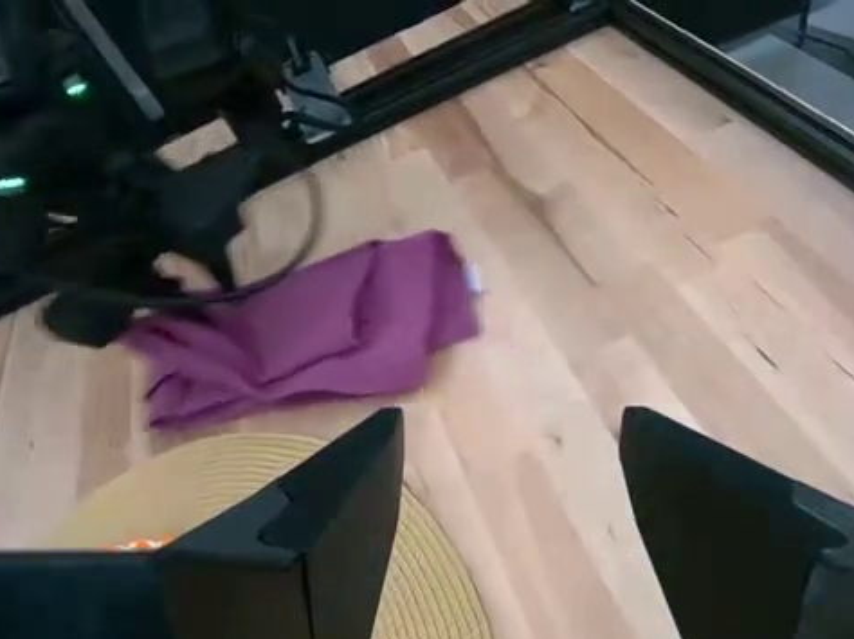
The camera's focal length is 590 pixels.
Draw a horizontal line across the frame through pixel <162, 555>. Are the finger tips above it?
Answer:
Yes.
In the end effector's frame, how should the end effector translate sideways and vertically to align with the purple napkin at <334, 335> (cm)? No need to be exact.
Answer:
Shift 10 centimeters left and 10 centimeters down.
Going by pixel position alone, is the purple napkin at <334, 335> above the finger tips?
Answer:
Yes.
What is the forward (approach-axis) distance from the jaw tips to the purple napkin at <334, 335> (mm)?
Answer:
That'd be 295 millimeters.
